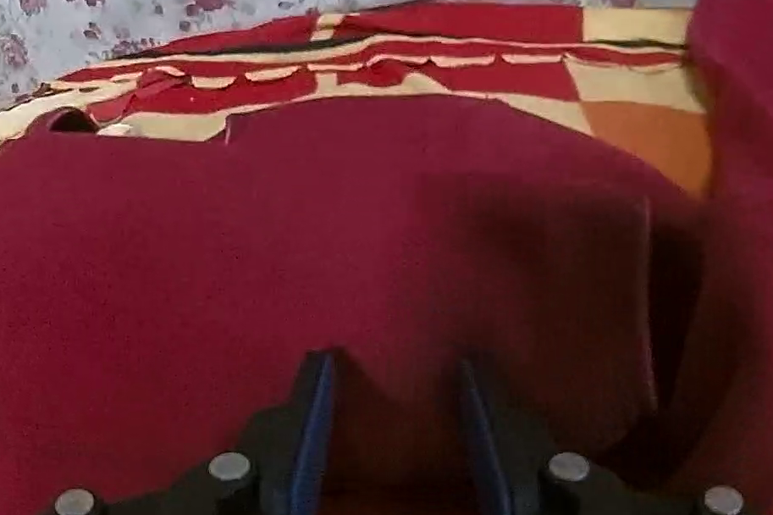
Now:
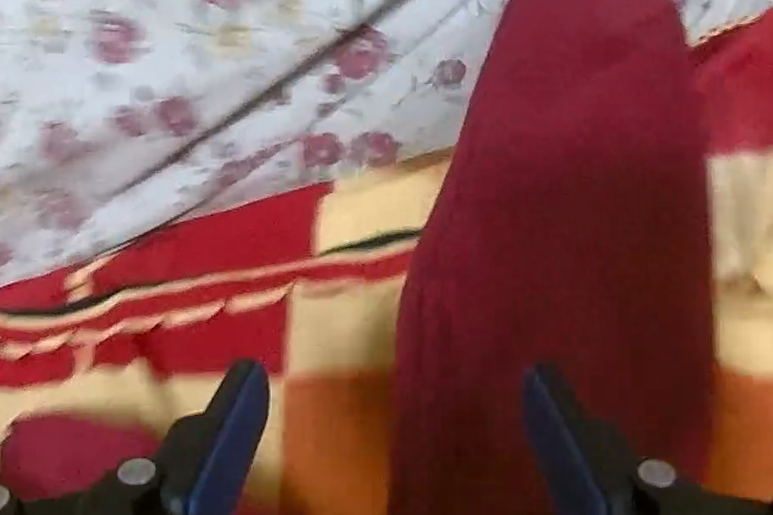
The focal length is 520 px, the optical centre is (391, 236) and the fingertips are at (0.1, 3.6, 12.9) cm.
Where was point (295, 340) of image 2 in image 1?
[577, 85]
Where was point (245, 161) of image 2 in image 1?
out of view
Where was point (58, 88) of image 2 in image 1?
out of view
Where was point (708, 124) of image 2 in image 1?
out of view
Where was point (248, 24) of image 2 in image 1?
out of view
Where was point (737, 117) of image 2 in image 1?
out of view
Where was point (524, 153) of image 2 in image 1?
[749, 14]
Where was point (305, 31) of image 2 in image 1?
out of view
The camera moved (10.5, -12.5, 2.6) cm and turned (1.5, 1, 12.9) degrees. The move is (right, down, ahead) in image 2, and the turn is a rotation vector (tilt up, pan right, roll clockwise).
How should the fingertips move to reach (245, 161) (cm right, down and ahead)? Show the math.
Match in image 1: out of view, so can't triangulate
Estimated depth: about 23.8 cm
Right of the camera: about -6.9 cm
Down from the camera: about -3.5 cm
From the fingertips = (right, down, depth) - fingertips = (-6.9, -3.5, 23.8) - (0.1, 3.6, 12.9) = (-7.0, -7.1, 10.9) cm
Between the fingers? no
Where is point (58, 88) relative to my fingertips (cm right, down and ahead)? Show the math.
Match in image 1: out of view, so can't triangulate
Estimated depth: about 21.6 cm
Right of the camera: about -16.8 cm
Down from the camera: about -7.5 cm
From the fingertips = (right, down, depth) - fingertips = (-16.8, -7.5, 21.6) - (0.1, 3.6, 12.9) = (-16.9, -11.1, 8.7) cm
Between the fingers? no
